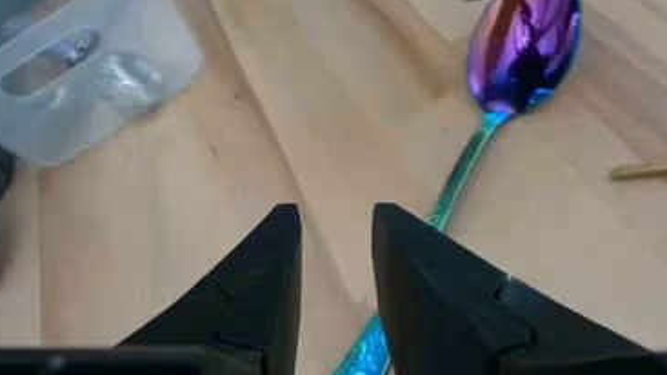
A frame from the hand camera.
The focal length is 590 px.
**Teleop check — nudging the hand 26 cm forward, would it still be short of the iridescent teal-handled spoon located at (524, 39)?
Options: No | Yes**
No

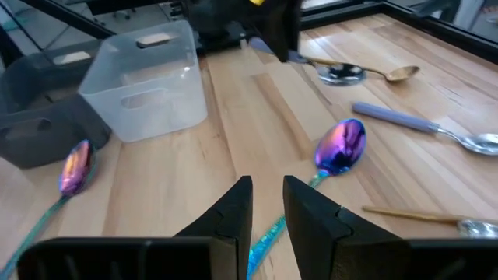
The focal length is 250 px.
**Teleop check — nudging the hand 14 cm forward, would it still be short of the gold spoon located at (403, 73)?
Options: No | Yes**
Yes

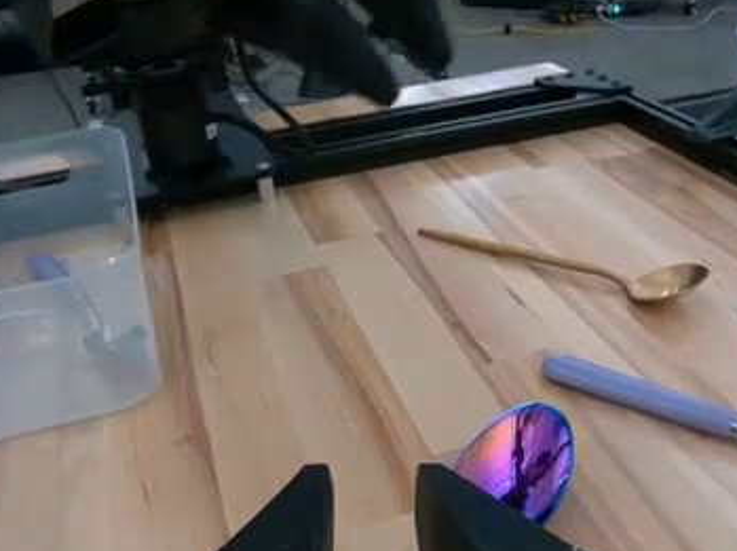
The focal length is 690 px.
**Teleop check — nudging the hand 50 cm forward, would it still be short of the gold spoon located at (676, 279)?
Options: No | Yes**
No

